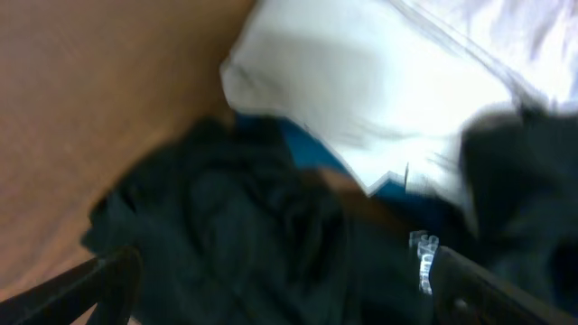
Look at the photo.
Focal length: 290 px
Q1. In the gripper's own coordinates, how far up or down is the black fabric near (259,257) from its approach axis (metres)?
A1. 0.087 meters down

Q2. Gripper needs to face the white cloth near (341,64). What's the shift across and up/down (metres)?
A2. 0.038 meters right / 0.048 meters up

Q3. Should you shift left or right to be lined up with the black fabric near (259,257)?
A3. left

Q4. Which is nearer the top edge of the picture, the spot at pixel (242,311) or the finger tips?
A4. the finger tips

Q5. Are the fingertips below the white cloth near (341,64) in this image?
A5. yes

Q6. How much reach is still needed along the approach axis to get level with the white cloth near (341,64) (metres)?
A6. 0.141 meters

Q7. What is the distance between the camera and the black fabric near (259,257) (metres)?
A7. 0.221 meters

